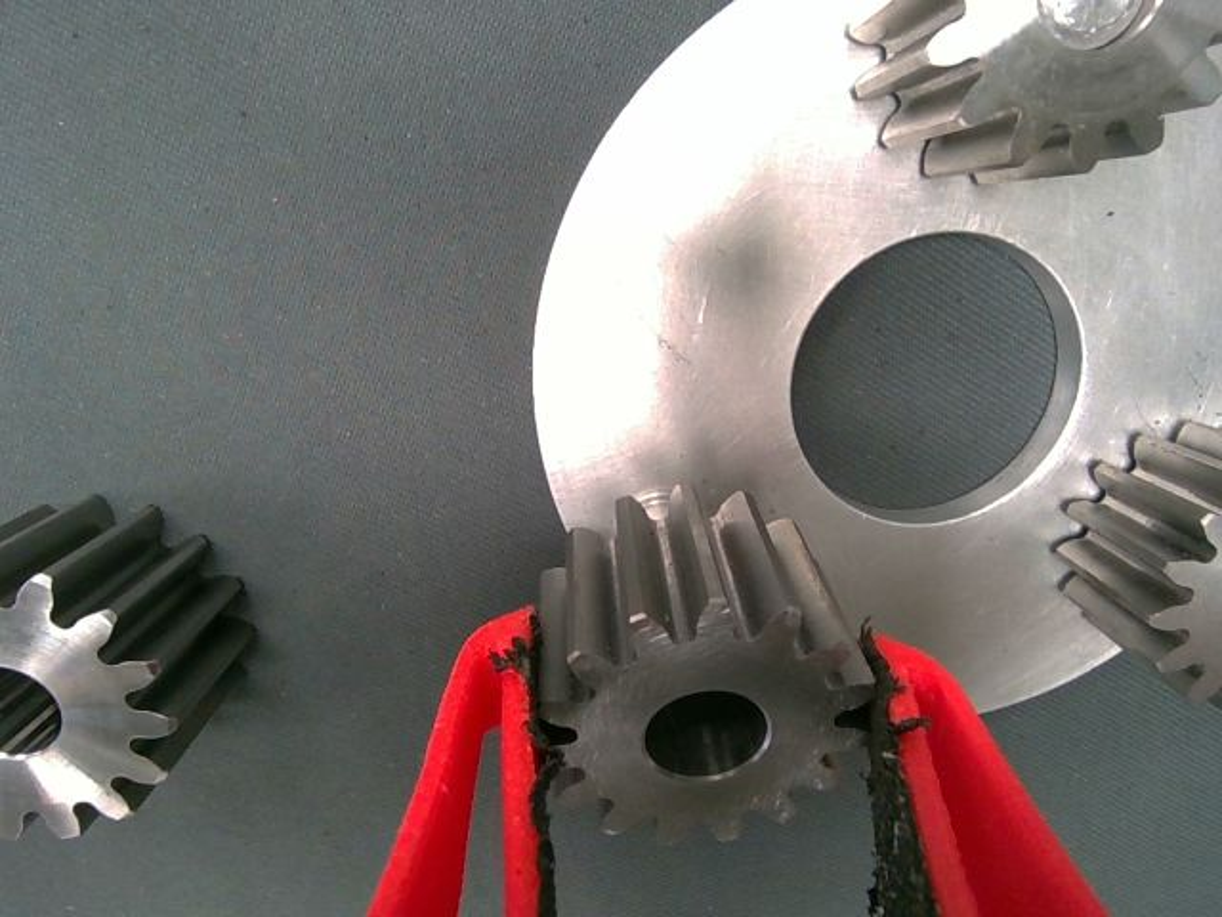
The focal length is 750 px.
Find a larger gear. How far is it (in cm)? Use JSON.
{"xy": [79, 669], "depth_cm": 11.3}
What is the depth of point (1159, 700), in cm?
16.1
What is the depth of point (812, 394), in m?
0.136
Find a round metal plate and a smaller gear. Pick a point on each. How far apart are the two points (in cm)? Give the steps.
Round metal plate: at (650, 344), depth: about 12.6 cm
Smaller gear: at (705, 738), depth: about 9.3 cm
Gap in the image plane: about 5.5 cm
Depth gap = 12.6 - 9.3 = 3.3 cm
Total distance = sqrt(gap in the image plane^2 + depth gap^2) = sqrt(5.5^2 + 3.3^2) = 6.4 cm
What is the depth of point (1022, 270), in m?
0.131
